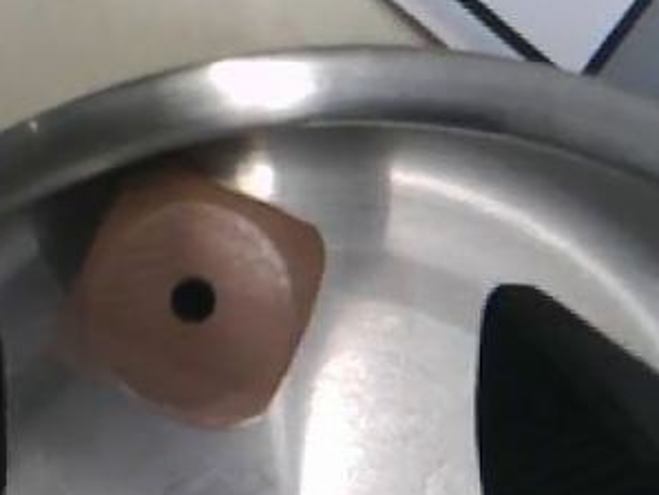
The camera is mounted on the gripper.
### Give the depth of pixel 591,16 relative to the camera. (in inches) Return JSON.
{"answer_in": 6.7}

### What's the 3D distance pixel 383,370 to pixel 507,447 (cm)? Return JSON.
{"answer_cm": 5.6}

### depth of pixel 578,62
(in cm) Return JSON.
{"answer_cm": 17.0}

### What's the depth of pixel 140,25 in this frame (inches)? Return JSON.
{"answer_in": 6.2}

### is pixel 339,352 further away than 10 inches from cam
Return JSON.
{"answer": false}

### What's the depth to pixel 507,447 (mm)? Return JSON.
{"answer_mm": 116}

